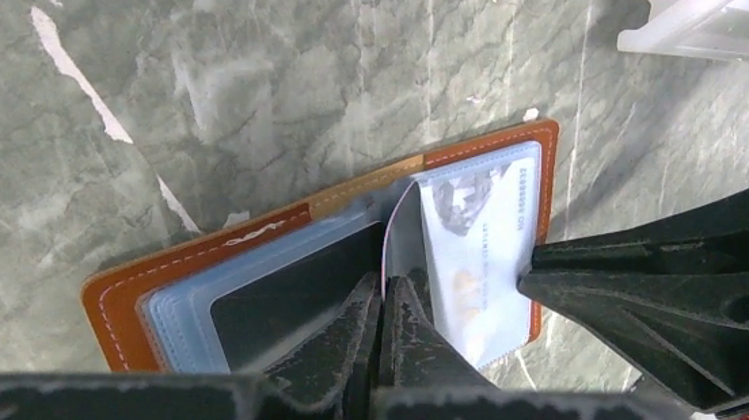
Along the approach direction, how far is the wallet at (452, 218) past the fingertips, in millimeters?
32mm
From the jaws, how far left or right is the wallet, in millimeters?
Right: 12mm
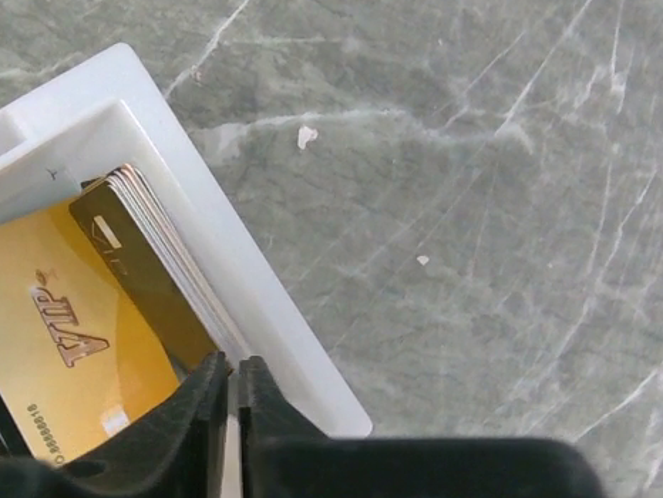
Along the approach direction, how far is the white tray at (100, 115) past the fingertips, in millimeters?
29mm
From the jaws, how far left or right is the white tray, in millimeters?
Left: 32mm
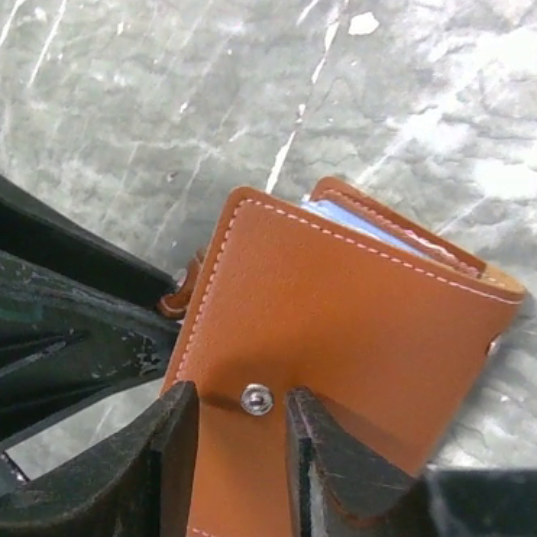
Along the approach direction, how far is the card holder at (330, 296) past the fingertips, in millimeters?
12mm
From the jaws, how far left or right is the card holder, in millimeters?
Right: 20mm
